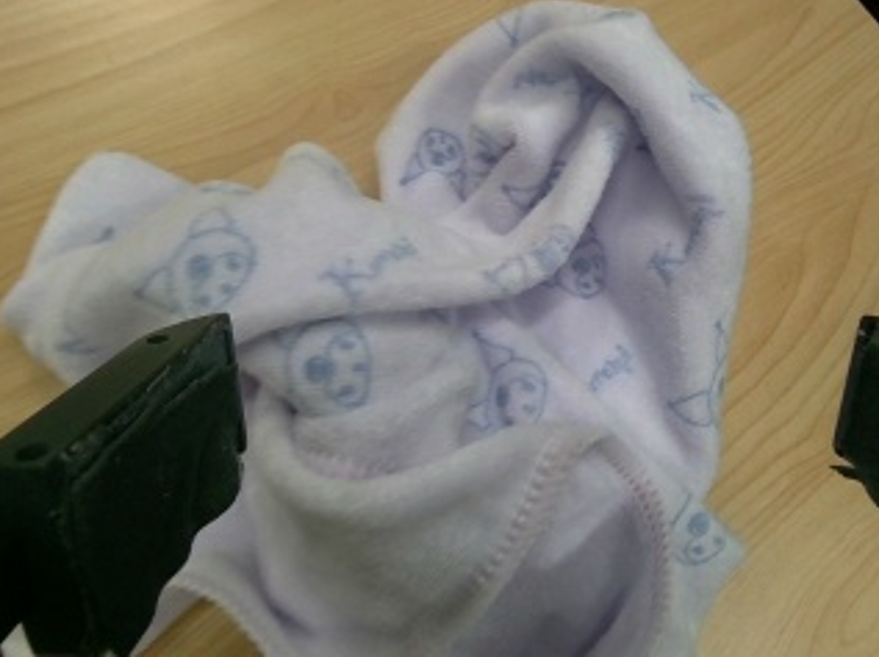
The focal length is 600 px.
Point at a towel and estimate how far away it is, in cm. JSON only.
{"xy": [472, 339], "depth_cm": 14.7}
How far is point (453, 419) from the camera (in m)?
0.135
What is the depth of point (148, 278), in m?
0.127
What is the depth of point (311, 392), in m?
0.125
